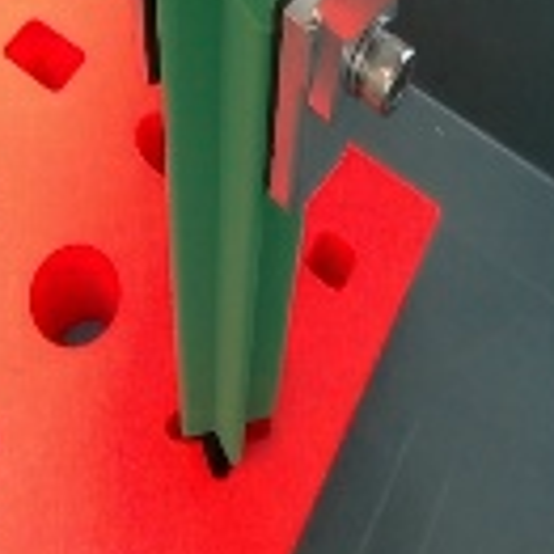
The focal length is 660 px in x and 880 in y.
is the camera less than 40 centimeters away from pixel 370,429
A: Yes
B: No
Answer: A
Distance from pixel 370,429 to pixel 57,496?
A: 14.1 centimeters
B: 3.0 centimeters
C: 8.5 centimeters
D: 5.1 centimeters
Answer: A
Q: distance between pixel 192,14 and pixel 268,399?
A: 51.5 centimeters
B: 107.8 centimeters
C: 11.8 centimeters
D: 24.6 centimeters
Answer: C
